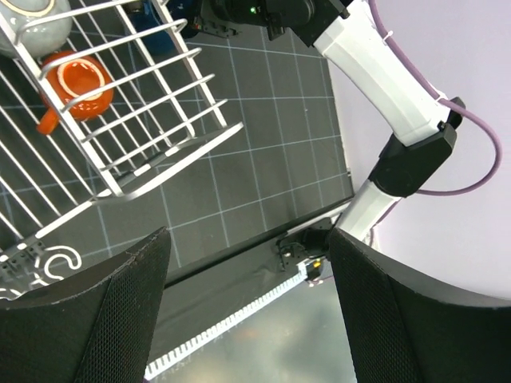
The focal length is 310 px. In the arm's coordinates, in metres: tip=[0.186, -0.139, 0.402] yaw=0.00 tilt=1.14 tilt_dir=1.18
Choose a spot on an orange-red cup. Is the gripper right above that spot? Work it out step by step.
Orange-red cup: pixel (77, 83)
Where the gripper would land: (75, 230)
Gap right in the picture ≈ -0.028 m
Gap up in the picture ≈ 0.175 m
Picture right, in the arm's axes = (cos(yaw), sin(yaw)) = (cos(0.00), sin(0.00)) = (1.000, 0.000)
Picture up, in the arm's axes = (-sin(yaw), cos(yaw)) = (0.000, 1.000)
Move = gap right × picture right + gap up × picture up = -0.028 × (1.000, 0.000) + 0.175 × (0.000, 1.000) = (-0.028, 0.175) m
New position = tip + move = (0.186, -0.139) + (-0.028, 0.175) = (0.158, 0.036) m
Distance to move = √((-0.028)² + 0.175²) = 0.177 m
Lined up (within 0.02 m)? 0.177 ≥ 0.02, so no
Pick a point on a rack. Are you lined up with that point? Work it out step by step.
Rack: pixel (160, 120)
Where the gripper would land: (75, 230)
Gap right in the picture ≈ 0.119 m
Gap up in the picture ≈ 0.190 m
Picture right, in the arm's axes = (cos(yaw), sin(yaw)) = (cos(0.00), sin(0.00)) = (1.000, 0.000)
Picture up, in the arm's axes = (-sin(yaw), cos(yaw)) = (0.000, 1.000)
Move = gap right × picture right + gap up × picture up = 0.119 × (1.000, 0.000) + 0.190 × (0.000, 1.000) = (0.119, 0.190) m
New position = tip + move = (0.186, -0.139) + (0.119, 0.190) = (0.305, 0.051) m
Distance to move = √(0.119² + 0.190²) = 0.224 m
Lined up (within 0.02 m)? 0.224 ≥ 0.02, so no
